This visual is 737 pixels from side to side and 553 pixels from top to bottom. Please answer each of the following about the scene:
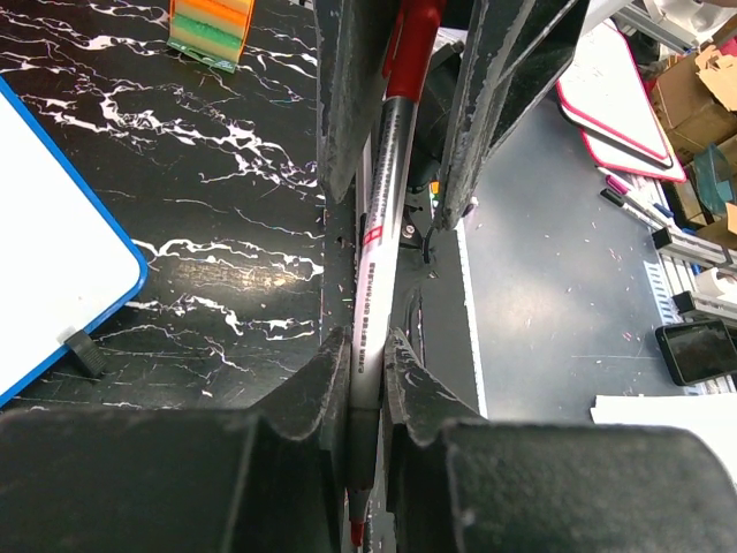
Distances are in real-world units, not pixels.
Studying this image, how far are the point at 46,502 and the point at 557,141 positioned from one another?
0.788 meters

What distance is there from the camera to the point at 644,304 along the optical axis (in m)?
0.632

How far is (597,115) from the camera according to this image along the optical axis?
745 mm

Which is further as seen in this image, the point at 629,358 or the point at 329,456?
the point at 629,358

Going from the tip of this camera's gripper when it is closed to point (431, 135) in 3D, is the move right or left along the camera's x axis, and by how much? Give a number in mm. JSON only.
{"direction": "right", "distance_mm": 58}

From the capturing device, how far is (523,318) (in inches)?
20.29

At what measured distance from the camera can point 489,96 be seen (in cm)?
11.2

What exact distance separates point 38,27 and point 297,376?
488 mm

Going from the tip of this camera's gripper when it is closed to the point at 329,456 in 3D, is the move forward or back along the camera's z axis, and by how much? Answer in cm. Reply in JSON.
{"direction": "back", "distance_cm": 6.9}

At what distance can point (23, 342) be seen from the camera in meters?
0.273

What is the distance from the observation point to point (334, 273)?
438 mm

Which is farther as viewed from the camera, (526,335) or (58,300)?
(526,335)

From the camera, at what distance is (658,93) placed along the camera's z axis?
93.51 inches

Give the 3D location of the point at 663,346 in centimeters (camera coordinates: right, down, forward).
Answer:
(40.1, 8.9, 60.6)

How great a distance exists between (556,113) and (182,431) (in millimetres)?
834

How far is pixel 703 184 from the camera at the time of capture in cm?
228.9

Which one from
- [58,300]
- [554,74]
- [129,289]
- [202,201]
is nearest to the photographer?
[554,74]

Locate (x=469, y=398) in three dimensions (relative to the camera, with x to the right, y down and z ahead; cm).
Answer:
(9.7, 11.5, 43.9)

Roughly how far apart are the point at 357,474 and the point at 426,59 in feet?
0.396

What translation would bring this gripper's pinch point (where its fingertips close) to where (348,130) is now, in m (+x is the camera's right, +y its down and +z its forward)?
(-0.004, -0.062, -0.021)

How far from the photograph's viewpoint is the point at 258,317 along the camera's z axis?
0.384m

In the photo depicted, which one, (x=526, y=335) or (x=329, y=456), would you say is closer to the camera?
(x=329, y=456)

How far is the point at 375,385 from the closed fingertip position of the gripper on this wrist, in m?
0.031

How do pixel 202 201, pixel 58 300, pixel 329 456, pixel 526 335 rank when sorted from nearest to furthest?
pixel 329 456
pixel 58 300
pixel 202 201
pixel 526 335

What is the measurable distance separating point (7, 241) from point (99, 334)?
0.297 feet

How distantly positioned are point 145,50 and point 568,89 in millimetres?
629

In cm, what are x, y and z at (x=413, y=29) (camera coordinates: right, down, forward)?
(1.3, -7.5, 13.3)
